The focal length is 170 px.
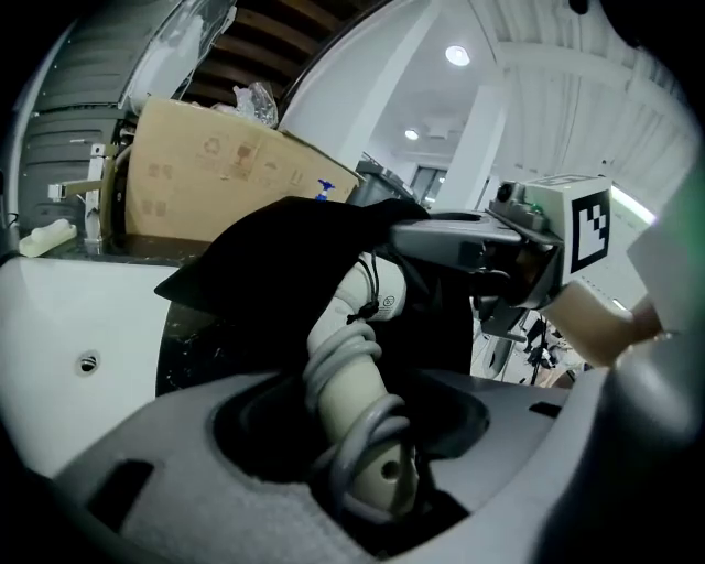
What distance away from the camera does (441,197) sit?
3.578ft

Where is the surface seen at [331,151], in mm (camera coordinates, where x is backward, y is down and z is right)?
(-606, -547, -90)

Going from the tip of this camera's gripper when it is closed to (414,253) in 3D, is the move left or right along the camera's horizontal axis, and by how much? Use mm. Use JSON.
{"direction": "right", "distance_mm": 38}

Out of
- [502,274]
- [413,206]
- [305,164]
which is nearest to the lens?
[502,274]

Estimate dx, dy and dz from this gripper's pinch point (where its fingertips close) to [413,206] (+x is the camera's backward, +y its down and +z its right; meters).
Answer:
(-0.017, -0.114, 0.043)

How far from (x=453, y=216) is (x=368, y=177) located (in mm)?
857

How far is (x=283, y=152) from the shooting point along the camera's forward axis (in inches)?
10.88

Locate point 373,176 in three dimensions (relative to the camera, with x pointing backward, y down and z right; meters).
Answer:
(-0.848, -0.579, 0.123)

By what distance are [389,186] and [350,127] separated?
46.1cm

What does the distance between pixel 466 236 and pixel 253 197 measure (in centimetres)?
38.4

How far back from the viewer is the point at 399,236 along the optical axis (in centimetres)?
11.8

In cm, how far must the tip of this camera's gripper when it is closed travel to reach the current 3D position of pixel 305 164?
38.6

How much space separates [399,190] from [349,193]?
0.684 m

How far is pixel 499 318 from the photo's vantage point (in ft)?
0.389

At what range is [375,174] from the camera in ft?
2.742

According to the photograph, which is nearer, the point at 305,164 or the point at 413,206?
the point at 413,206

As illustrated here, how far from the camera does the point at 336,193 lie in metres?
0.410

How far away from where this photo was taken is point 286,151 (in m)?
0.278

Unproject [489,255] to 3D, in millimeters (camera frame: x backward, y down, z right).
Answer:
(-94, -16, 93)

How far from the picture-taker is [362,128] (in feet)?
1.782

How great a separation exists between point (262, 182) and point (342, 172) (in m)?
0.192

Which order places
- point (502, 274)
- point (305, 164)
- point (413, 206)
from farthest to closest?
point (305, 164)
point (413, 206)
point (502, 274)

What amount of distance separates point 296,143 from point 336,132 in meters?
0.492

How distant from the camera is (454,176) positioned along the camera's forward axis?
3.323 feet

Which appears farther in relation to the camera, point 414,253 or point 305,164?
point 305,164

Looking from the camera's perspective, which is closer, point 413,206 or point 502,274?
point 502,274
